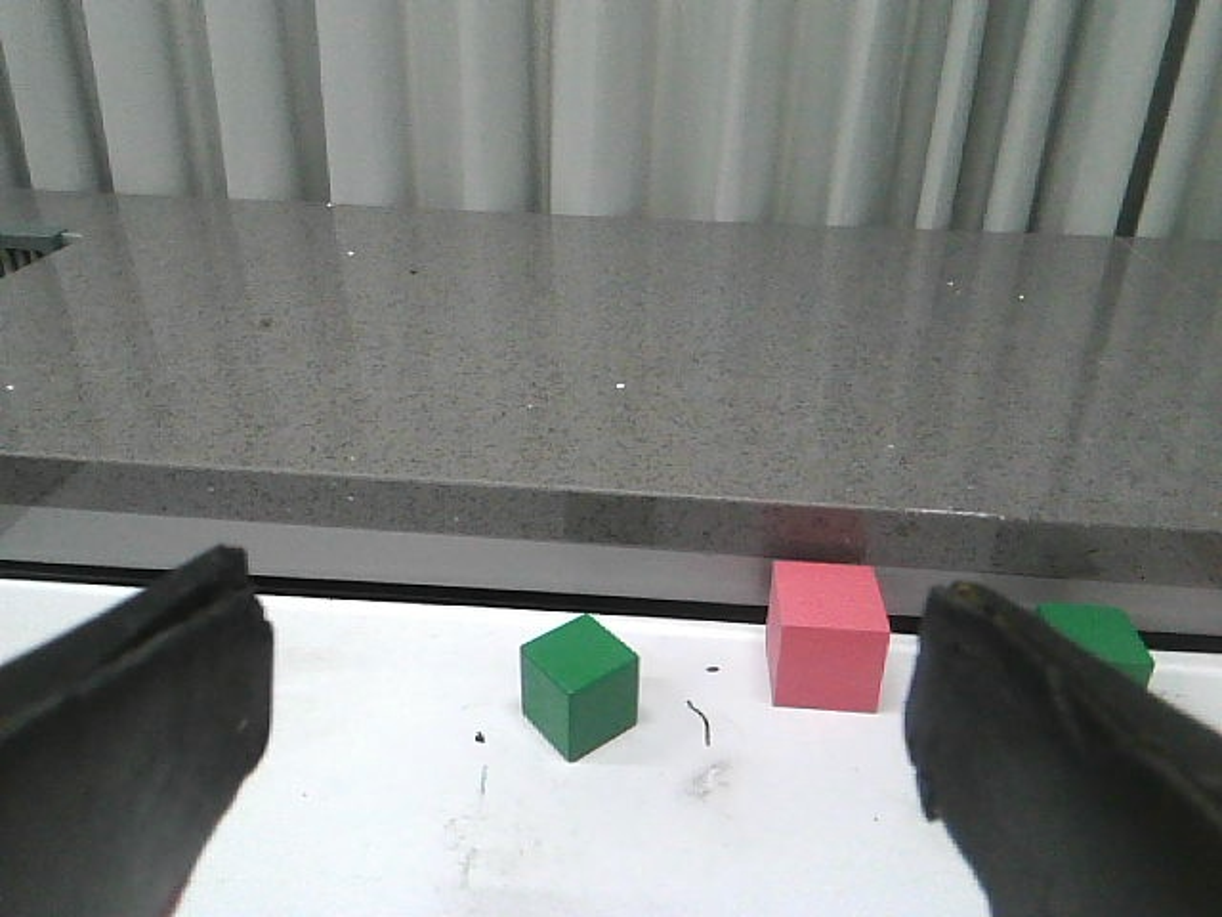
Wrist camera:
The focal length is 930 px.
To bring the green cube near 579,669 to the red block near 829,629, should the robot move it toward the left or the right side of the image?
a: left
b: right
b
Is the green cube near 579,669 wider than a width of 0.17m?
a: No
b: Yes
a
